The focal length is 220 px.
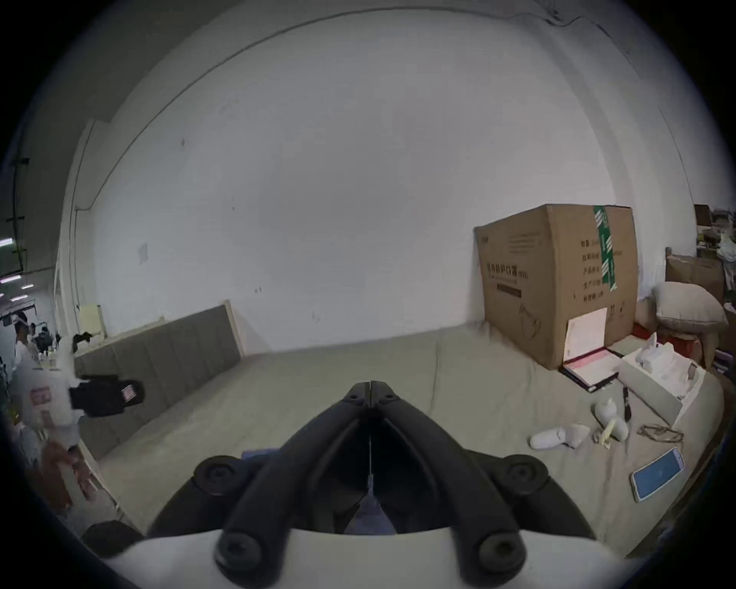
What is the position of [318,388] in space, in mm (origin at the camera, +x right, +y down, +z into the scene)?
(-178, 339, 730)

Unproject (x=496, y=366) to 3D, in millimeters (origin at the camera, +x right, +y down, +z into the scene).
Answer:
(432, 239, 625)

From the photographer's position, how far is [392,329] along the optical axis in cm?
114.9

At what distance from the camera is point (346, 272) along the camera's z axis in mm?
1128

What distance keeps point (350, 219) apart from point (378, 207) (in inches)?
6.13

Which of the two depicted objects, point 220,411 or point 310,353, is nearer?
point 220,411

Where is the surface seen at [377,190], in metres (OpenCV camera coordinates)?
(0.051, -0.540, 1.039)

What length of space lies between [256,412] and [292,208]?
1.004 metres

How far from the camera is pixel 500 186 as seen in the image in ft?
3.115

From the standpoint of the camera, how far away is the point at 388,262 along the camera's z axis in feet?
3.603

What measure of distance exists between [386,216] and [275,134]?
2.943 feet

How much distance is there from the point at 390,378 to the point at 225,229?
1.293m

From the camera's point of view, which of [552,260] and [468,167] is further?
[468,167]

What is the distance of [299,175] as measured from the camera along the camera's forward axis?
41.88 inches

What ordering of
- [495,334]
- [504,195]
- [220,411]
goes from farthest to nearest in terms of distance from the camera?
[504,195] → [495,334] → [220,411]

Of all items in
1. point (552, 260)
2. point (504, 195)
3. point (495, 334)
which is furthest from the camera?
point (504, 195)

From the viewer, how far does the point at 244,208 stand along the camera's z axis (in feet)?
3.696

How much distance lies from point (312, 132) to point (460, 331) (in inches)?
53.59

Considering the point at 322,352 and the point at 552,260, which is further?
the point at 322,352

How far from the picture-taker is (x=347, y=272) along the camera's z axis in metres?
1.127

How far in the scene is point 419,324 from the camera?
1.129m

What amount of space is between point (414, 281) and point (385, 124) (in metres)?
0.889

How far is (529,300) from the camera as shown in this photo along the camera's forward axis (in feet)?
2.022
